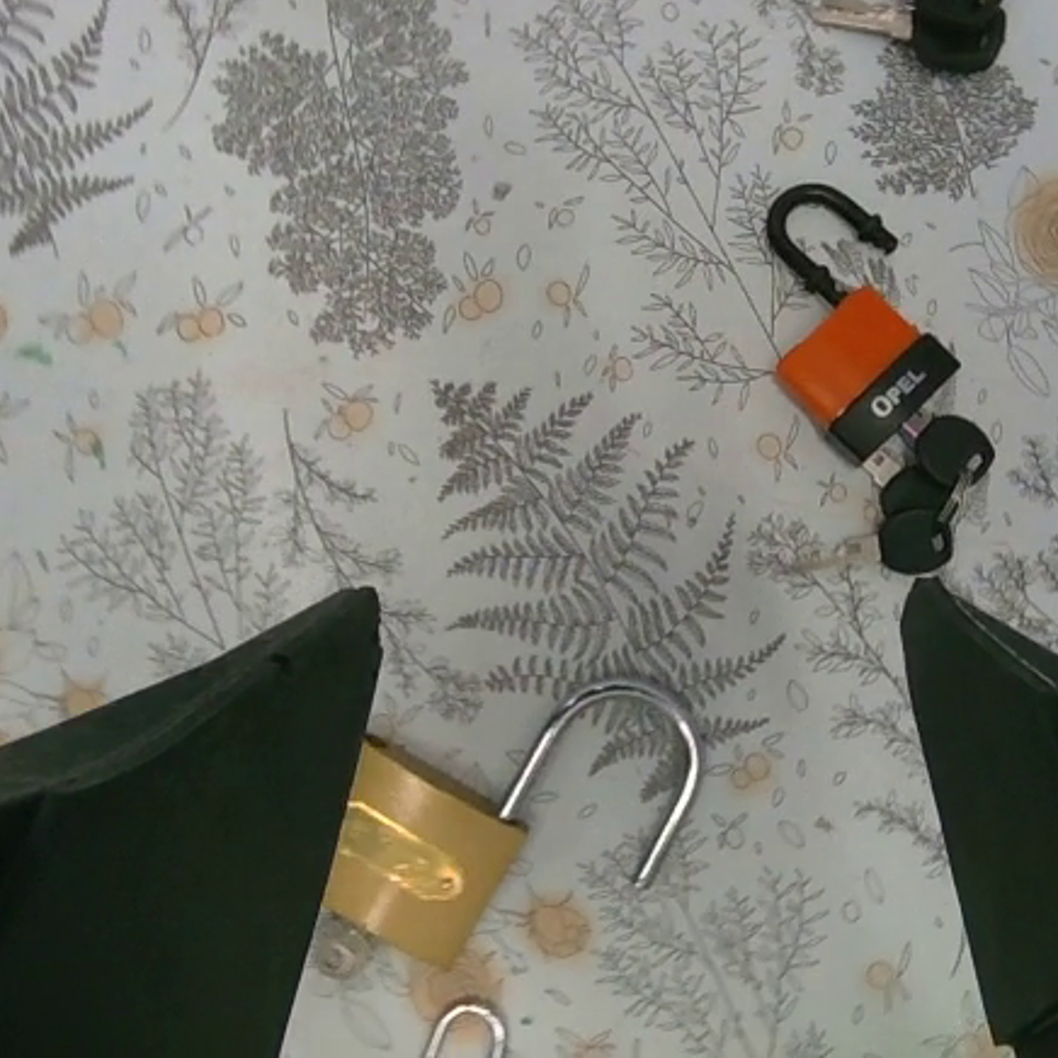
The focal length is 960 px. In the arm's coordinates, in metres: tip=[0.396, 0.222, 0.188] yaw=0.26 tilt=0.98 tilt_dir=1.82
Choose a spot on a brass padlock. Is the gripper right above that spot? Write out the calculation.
Brass padlock: at (425, 850)
Where the gripper would land: (641, 597)
Gap right in the image ≈ -0.068 m
Gap up in the image ≈ -0.079 m
Image right, in the arm's axes = (cos(yaw), sin(yaw)) = (cos(0.26), sin(0.26)) = (0.966, 0.257)
Image up, in the arm's axes = (-sin(yaw), cos(yaw)) = (-0.257, 0.966)
Move = gap right × image right + gap up × image up = -0.068 × (0.966, 0.257) + (-0.079) × (-0.257, 0.966) = (-0.045, -0.094) m
New position = tip + move = (0.396, 0.222) + (-0.045, -0.094) = (0.351, 0.128) m
Length of the move = √((-0.045)² + (-0.094)²) = 0.104 m
Lined up (within 0.02 m)? 0.104 ≥ 0.02, so no
